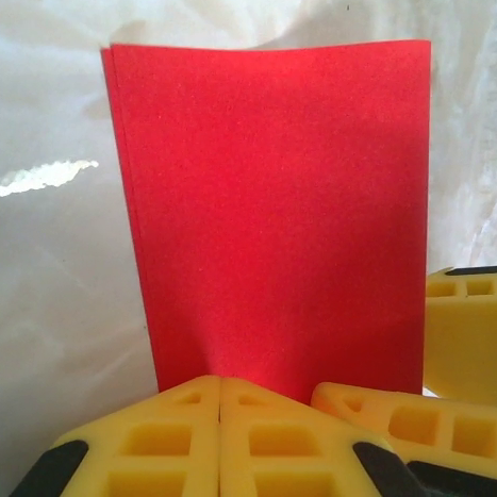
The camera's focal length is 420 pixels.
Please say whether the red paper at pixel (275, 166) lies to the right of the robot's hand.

Yes.

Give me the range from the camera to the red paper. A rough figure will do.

Maybe 10 cm.

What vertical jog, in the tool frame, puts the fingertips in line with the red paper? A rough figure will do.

Offset is 5 cm up.

